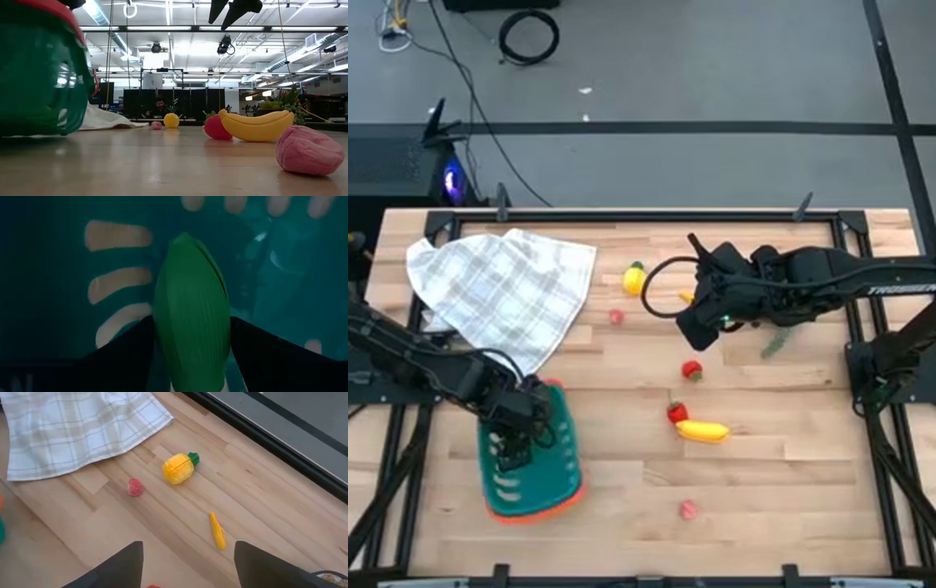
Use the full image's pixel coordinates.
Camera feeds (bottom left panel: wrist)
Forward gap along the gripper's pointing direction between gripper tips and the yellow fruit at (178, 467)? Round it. Approx. 0.28 metres.
